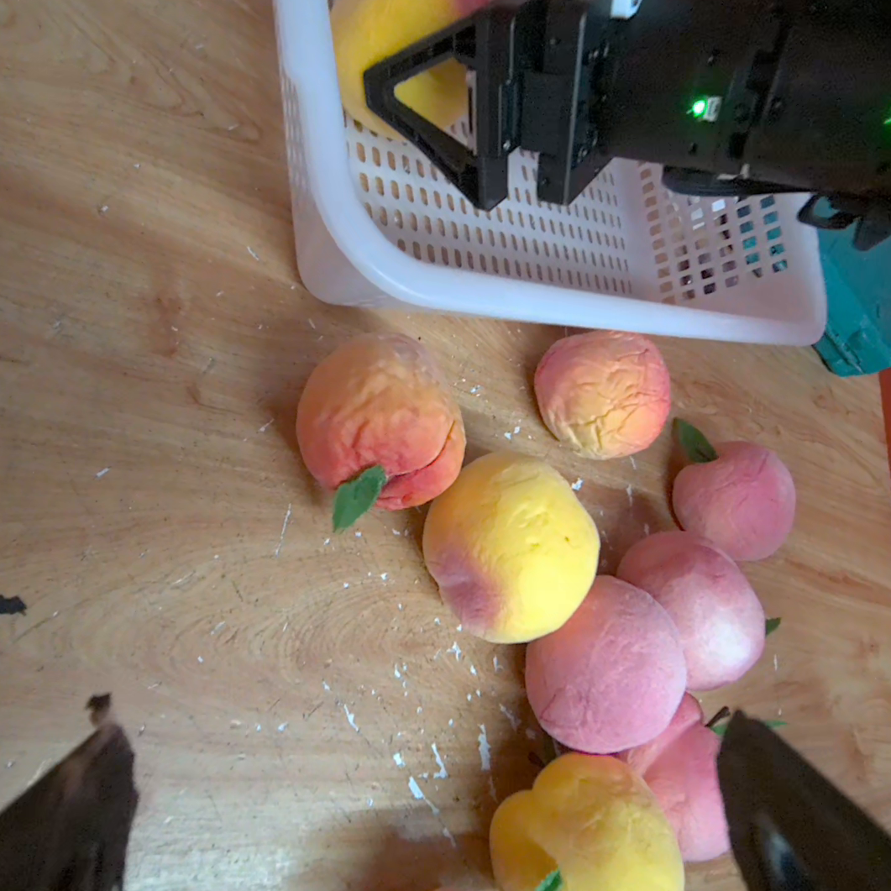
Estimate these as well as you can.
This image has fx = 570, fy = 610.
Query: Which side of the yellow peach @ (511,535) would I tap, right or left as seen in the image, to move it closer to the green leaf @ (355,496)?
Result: right
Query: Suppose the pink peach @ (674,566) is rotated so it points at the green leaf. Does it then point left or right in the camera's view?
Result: left
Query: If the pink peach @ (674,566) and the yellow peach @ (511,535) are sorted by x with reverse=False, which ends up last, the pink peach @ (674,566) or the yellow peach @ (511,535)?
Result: the pink peach
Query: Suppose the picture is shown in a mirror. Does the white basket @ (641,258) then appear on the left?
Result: yes
